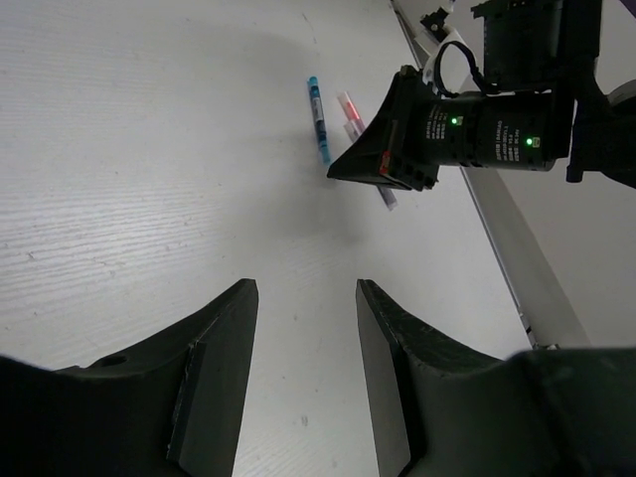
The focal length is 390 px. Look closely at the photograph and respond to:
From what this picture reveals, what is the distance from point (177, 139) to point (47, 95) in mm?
89

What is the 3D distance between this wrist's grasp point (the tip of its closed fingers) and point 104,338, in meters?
0.16

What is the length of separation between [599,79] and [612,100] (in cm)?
45.3

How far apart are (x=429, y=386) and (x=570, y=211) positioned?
0.71m

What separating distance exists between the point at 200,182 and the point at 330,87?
0.24 meters

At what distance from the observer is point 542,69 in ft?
0.82

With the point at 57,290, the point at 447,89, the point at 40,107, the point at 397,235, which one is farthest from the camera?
the point at 397,235

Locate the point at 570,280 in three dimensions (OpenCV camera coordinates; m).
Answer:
(0.426, 0.062, 0.656)

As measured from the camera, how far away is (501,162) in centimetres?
29.4

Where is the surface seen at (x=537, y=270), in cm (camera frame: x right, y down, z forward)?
(38.3, 4.7, 68.4)

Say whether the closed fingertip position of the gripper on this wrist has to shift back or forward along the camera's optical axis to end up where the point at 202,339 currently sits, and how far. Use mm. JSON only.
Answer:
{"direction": "back", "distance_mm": 62}

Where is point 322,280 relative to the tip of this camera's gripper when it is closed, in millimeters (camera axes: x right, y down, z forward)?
(7, 19, 225)

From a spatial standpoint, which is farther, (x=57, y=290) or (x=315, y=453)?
(x=315, y=453)

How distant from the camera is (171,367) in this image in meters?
0.07

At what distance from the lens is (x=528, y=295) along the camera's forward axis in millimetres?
699

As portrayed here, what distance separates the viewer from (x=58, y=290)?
0.23 meters

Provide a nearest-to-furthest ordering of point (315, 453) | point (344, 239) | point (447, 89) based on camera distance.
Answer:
1. point (315, 453)
2. point (447, 89)
3. point (344, 239)

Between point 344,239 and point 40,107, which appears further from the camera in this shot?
point 344,239

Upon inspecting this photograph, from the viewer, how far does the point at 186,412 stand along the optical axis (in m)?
0.07

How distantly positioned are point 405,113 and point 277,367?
23.6 cm

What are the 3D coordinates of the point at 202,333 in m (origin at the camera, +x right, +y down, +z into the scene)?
(-0.028, 0.021, 0.091)

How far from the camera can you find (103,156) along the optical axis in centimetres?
27.3

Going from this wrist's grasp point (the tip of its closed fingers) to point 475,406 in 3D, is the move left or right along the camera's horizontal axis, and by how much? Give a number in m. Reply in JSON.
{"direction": "right", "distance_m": 0.024}

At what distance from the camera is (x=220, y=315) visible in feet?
0.34

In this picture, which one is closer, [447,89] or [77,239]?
[77,239]

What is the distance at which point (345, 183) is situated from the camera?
1.452 ft

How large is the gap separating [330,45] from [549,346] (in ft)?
2.04
